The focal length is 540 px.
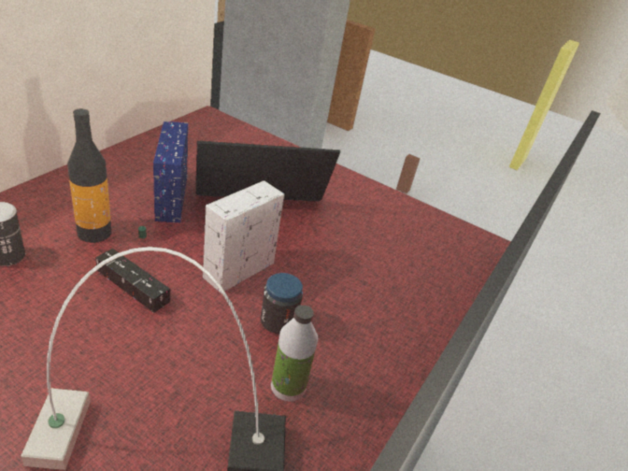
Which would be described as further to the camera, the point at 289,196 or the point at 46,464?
the point at 289,196

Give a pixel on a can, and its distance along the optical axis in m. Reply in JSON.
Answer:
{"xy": [2, 234], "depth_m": 1.035}

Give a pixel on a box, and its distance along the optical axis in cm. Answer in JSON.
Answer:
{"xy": [241, 235], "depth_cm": 107.7}

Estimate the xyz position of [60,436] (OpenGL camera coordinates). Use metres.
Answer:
(-0.383, -0.303, -0.793)

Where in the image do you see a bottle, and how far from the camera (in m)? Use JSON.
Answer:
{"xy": [89, 183], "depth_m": 1.094}

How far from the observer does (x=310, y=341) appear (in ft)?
2.863

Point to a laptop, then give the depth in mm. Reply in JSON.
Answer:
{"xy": [261, 164], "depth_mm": 1303}

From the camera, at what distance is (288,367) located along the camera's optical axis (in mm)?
896

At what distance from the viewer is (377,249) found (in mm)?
1339

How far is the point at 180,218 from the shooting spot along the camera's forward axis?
4.249ft

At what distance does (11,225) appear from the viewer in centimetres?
104.1

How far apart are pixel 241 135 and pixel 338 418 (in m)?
1.017

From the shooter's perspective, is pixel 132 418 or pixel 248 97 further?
pixel 248 97

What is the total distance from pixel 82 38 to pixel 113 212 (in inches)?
17.02

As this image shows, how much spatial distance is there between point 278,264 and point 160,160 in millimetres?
355

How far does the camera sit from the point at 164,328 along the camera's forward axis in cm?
103.0

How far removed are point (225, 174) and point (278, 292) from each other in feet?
1.429

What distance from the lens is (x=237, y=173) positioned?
132.6 cm

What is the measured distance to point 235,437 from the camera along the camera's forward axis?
838 millimetres

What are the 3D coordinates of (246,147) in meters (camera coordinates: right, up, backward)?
(-0.157, 0.204, -1.239)

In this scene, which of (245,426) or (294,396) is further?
(294,396)
